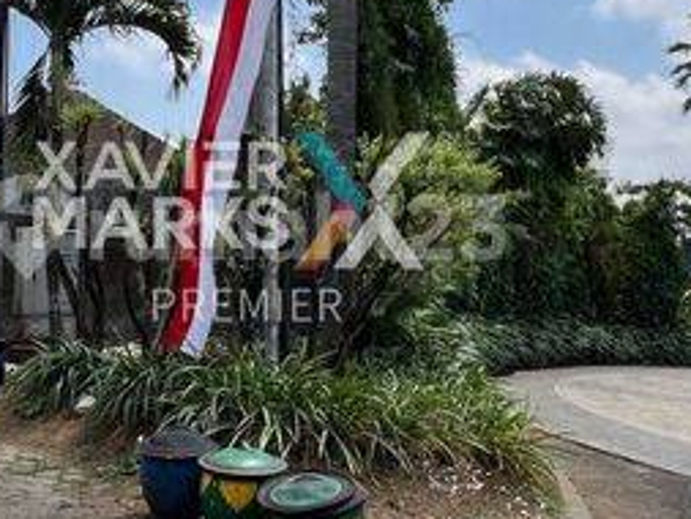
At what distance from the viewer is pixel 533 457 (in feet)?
20.9

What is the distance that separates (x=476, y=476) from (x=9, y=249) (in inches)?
249

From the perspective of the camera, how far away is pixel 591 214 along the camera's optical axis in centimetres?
1888

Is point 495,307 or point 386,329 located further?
point 495,307

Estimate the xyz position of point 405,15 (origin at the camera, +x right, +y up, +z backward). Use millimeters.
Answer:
(874, 3846, -13451)

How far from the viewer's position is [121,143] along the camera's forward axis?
335 inches

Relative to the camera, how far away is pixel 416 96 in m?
13.7

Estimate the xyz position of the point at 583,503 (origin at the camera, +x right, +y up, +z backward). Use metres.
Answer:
(1.61, -1.69, -6.29)

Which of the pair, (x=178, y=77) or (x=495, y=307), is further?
(x=495, y=307)

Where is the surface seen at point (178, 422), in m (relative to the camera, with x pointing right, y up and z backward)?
(-1.23, -1.16, -6.14)

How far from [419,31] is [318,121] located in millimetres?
3625

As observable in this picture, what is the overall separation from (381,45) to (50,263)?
586 cm

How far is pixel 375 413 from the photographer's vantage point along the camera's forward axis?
6097mm

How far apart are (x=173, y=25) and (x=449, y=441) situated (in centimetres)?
559

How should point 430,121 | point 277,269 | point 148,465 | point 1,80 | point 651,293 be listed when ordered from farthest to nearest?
point 651,293 → point 430,121 → point 1,80 → point 277,269 → point 148,465

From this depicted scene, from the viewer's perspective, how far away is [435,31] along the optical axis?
1415 centimetres

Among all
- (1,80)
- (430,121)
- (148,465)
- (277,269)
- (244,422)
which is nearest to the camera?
(148,465)

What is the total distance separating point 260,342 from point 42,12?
14.1ft

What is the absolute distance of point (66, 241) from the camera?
28.7 feet

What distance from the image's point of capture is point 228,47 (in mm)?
5676

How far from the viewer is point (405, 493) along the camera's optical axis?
564cm

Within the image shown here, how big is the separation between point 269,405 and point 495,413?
175 cm

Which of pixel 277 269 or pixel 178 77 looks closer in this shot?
pixel 277 269
